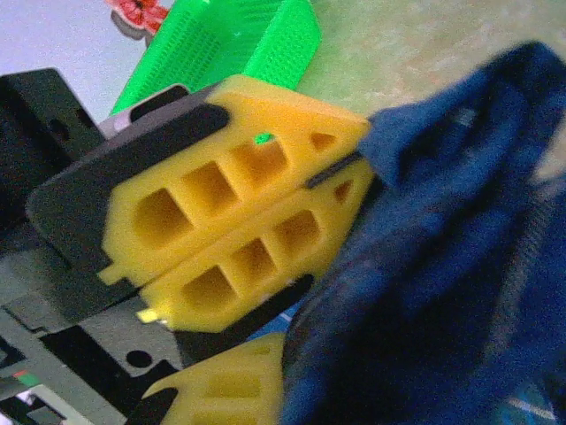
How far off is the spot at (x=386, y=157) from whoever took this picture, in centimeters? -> That's 6.6 cm.
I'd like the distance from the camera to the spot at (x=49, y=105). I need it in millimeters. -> 94 mm or so.
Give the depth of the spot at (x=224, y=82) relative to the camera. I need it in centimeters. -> I'd estimate 7.1 cm.
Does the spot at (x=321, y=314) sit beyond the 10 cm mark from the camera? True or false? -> false
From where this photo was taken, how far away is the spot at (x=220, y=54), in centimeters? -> Approximately 56.1 cm.
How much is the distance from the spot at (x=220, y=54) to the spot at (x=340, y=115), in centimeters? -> Best guess: 55.6 cm.
